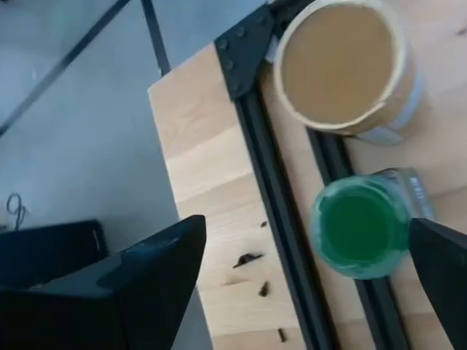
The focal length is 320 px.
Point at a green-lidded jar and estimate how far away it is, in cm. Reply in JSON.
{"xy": [367, 205], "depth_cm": 13.9}
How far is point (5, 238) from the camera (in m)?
1.392
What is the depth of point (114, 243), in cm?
174.8
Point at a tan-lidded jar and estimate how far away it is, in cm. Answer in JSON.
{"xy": [349, 82], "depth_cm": 13.6}
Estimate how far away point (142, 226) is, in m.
1.625
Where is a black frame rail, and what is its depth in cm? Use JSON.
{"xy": [241, 44], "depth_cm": 27.7}
